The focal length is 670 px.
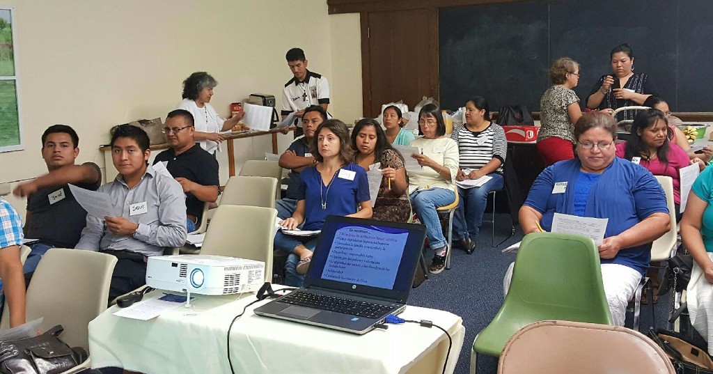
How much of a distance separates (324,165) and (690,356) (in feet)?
7.09

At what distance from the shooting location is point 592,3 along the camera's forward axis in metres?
7.29

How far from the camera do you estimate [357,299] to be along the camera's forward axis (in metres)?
2.11

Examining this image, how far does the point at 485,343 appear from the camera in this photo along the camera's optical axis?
2.44 metres

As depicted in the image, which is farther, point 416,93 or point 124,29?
point 416,93

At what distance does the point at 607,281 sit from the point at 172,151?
2794 millimetres

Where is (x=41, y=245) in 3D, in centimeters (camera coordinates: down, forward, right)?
(29, 337, -159)

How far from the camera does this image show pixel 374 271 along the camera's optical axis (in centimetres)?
214

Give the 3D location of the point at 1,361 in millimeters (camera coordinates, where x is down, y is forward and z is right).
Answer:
(546, 2100, -1114)

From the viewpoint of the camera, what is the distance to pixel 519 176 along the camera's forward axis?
6.33m

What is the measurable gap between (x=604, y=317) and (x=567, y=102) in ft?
10.3

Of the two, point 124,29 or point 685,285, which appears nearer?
point 685,285

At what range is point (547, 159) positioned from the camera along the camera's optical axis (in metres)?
5.50

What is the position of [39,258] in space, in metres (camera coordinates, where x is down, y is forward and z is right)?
(0.35, 3.24, -1.53)

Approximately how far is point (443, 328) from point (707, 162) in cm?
339

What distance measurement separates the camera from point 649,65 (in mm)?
7074

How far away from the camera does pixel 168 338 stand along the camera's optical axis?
6.78 ft

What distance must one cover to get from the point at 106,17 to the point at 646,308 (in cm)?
492

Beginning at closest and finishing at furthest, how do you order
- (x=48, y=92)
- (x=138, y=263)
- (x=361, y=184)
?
(x=138, y=263) < (x=361, y=184) < (x=48, y=92)

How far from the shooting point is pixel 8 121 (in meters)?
5.12

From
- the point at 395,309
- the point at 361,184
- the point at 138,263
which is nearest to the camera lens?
the point at 395,309

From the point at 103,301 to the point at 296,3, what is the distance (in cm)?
662

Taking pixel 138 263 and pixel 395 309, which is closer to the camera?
pixel 395 309
